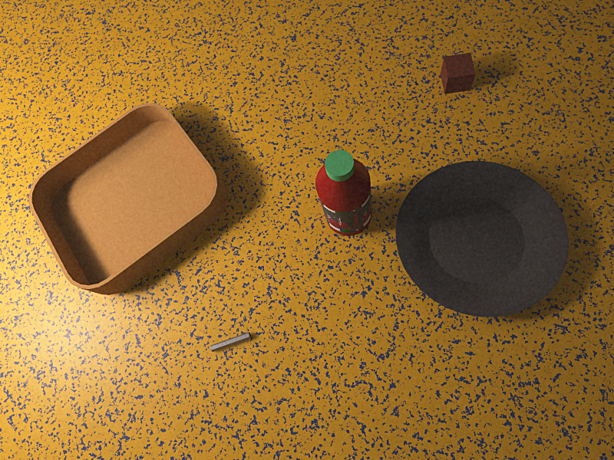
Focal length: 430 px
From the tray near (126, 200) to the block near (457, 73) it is 50.8 centimetres.
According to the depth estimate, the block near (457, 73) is 58.8 centimetres from the camera.
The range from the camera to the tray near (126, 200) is 64.5 centimetres.
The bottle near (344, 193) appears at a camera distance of 46.7 centimetres.
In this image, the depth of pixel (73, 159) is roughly 64.7 centimetres.
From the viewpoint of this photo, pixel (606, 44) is 60.7 centimetres away.
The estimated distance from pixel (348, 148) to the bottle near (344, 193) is 17.1 centimetres.
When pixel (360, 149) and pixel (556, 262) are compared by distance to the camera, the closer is pixel (556, 262).
